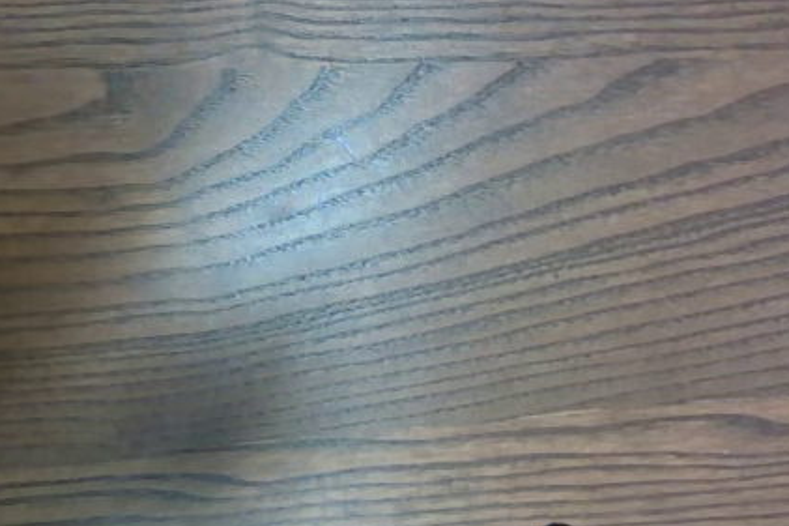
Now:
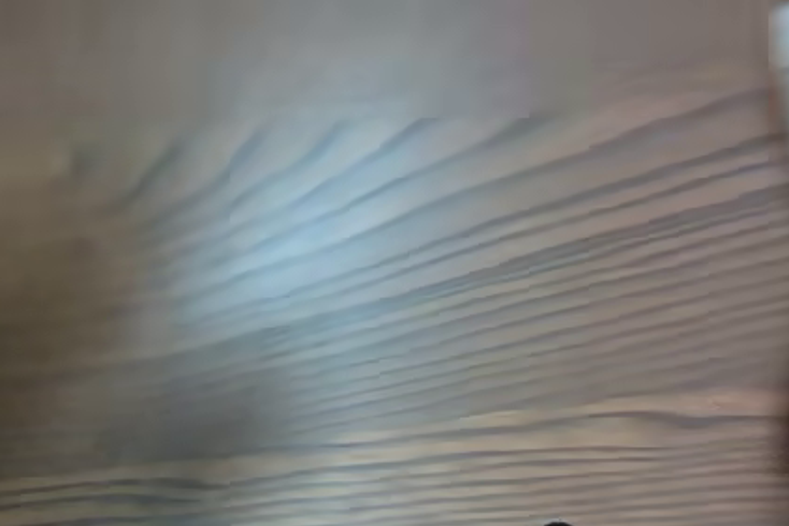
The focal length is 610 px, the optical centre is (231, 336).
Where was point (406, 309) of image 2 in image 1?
[481, 290]
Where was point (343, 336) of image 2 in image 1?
[407, 318]
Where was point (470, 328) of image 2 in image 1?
[550, 315]
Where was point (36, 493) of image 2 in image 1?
[43, 486]
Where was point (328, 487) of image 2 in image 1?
[377, 488]
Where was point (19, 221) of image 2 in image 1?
[32, 163]
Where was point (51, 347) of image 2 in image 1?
[66, 317]
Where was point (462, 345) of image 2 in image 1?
[540, 334]
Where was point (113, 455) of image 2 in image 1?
[134, 446]
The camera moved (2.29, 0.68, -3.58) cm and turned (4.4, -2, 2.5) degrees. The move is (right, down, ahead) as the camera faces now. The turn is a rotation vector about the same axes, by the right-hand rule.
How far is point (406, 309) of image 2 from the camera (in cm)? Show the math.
Same point in image 1: (481, 290)
Lens distortion: small
Corrected for the turn = (481, 290) rotated by (-4.4, 2, -2.5) degrees = (504, 325)
Shift in x = 504 - 406 = 98 px
Pixels from centre = 504 - 231 = 273 px
Depth = (focal length · move right - pixels from centre · move ahead) / shift = (610 · 2.29 - 273 · (-3.58)) / 98 = (1396.9 - (-977.34)) / 98 = 2374.24 / 98 = 24.2 cm
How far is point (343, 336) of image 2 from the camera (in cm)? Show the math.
Same point in image 1: (407, 318)
Lens distortion: small
Corrected for the turn = (407, 318) rotated by (-4.4, 2, -2.5) degrees = (430, 357)
Shift in x = 430 - 343 = 87 px
Pixels from centre = 430 - 231 = 199 px
Depth = (focal length · move right - pixels from centre · move ahead) / shift = (610 · 2.29 - 199 · (-3.58)) / 87 = (1396.9 - (-712.42)) / 87 = 2109.32 / 87 = 24.2 cm
